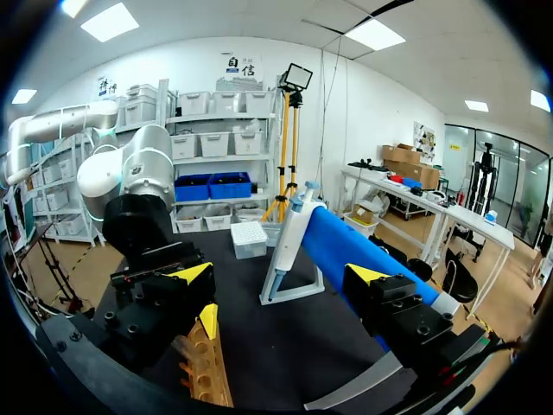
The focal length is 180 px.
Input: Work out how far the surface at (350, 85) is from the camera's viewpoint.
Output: approx. 91.0 inches
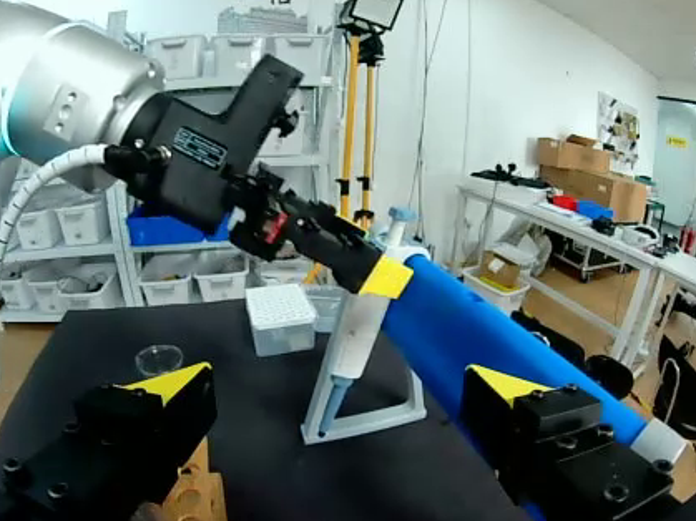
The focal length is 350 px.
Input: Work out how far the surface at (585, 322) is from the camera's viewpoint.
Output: approx. 79.2 inches
